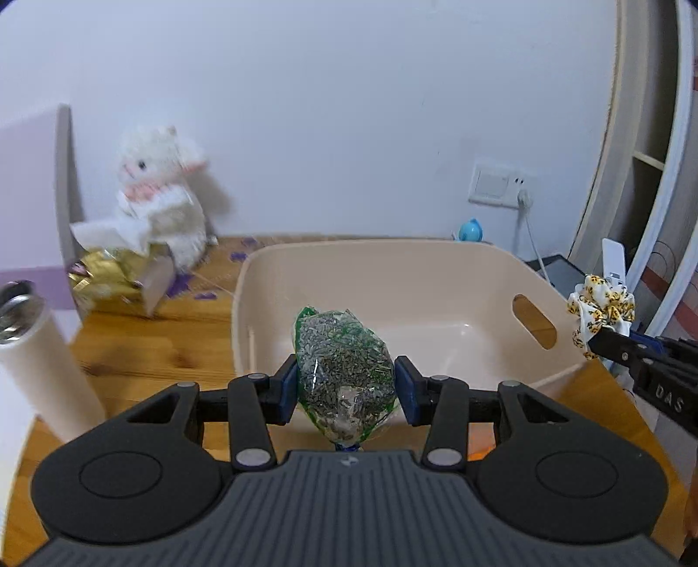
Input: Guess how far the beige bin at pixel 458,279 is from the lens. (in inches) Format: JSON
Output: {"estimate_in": 14.8}
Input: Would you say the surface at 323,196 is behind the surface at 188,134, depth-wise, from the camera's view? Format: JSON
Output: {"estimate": true}
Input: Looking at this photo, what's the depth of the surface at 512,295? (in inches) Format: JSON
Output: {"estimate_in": 13.6}
